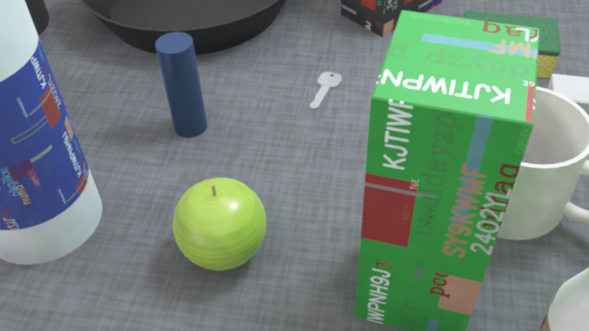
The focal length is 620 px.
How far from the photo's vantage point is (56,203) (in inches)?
16.76

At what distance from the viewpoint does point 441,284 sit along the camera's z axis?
1.184ft

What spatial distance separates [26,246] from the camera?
43.8 centimetres

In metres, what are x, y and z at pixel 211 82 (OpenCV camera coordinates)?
(-0.080, -0.080, 0.597)

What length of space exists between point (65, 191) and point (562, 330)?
1.052 feet

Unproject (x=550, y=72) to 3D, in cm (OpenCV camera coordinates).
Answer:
(23.7, -8.6, 57.9)

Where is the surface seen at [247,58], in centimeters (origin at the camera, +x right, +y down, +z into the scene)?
(-4.7, -10.7, 62.3)

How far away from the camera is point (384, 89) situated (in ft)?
0.93

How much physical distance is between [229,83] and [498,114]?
0.36m

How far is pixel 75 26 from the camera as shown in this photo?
674 millimetres

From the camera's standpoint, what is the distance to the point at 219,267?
42.0 centimetres

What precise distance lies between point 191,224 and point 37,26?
0.37m

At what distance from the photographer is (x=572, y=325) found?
0.968ft

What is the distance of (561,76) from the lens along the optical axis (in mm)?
531

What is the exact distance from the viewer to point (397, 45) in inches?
12.09

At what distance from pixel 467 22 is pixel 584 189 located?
0.24m

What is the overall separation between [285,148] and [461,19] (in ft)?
0.78
